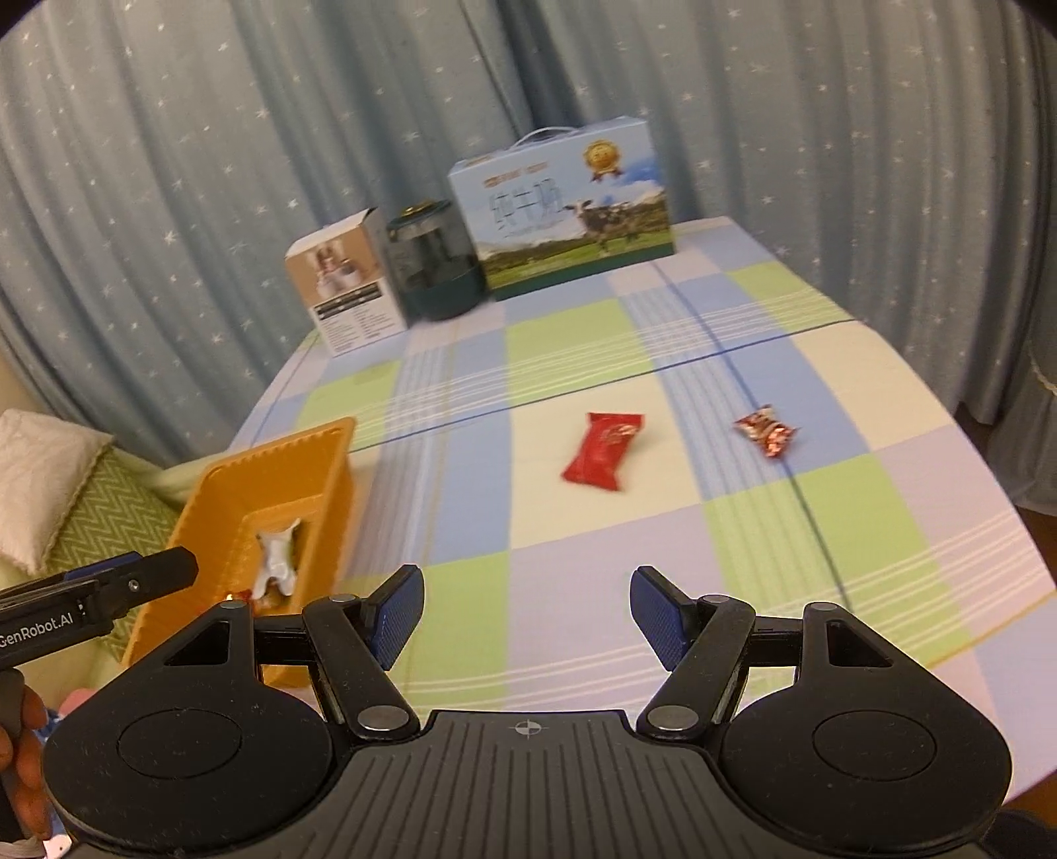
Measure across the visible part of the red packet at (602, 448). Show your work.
Real span ~ 6.0 cm
Opposite edges: (589, 484), (615, 414)
Apparent span = sqrt((615 - 589)**2 + (484 - 414)**2) = 75 px
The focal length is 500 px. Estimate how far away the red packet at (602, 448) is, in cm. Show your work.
Depth = focal length * real span / apparent span = 500 * 6.0 / 75 = 40.0 cm
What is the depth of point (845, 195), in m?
0.78
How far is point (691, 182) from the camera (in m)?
0.74
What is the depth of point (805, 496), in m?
0.32
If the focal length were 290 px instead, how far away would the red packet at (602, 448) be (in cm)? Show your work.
Depth = focal length * real span / apparent span = 290 * 6.0 / 75 = 23.2 cm
